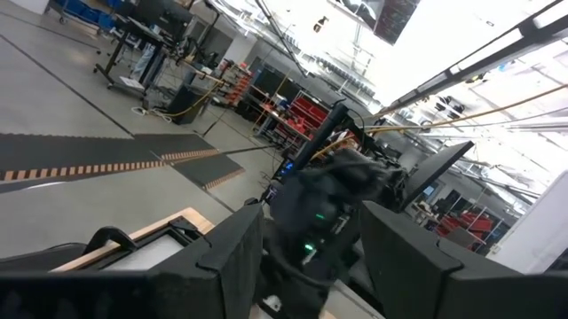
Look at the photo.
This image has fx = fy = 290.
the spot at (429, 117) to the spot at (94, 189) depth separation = 3.1 m
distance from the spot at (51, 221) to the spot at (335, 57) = 4.6 m
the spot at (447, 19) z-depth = 2.9 m
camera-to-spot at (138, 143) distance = 3.0 m
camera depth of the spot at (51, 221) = 1.6 m
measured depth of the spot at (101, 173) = 2.2 m
